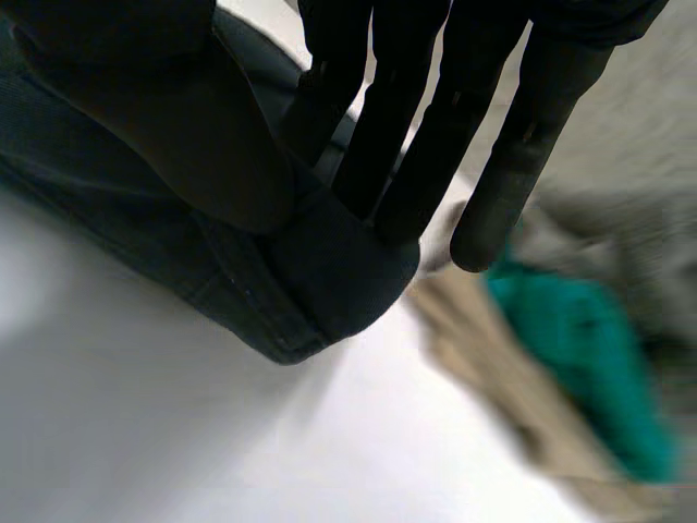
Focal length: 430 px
Input: How far is the surface at (411, 198) to the surface at (94, 264)?
Output: 12.8 cm
Input: How far is the surface at (259, 23) to the surface at (21, 324)?
Output: 42.6 cm
Input: How far is the surface at (592, 147) to the surface at (424, 150)?
Output: 59.1 cm
Input: Which would the camera see as farther away: the surface at (94, 264) or the surface at (677, 187)?
Output: the surface at (677, 187)
